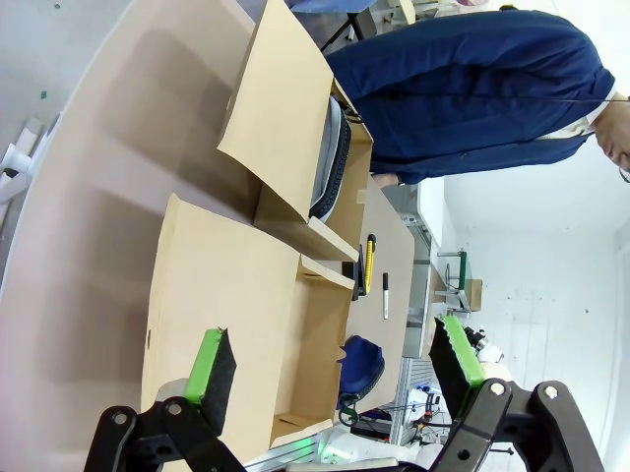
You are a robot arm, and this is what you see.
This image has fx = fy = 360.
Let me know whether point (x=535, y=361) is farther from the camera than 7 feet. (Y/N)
Y.
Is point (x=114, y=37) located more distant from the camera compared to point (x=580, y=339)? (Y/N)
N.
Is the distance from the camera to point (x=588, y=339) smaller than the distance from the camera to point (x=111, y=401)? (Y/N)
N.
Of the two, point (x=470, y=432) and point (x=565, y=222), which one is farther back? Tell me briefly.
Point (x=565, y=222), I'd say.
